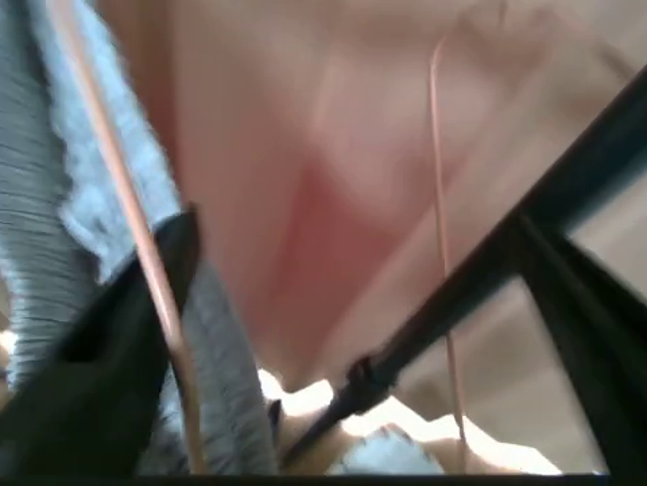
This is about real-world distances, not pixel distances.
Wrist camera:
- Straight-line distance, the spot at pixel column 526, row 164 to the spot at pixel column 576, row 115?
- roughly 6.7 cm
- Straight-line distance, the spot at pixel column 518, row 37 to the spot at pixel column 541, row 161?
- roughly 15.2 cm
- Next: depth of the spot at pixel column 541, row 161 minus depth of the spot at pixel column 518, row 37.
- roughly 10.6 cm
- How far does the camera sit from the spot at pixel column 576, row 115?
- roughly 41.7 cm
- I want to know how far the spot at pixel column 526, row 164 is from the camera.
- roughly 46.6 cm
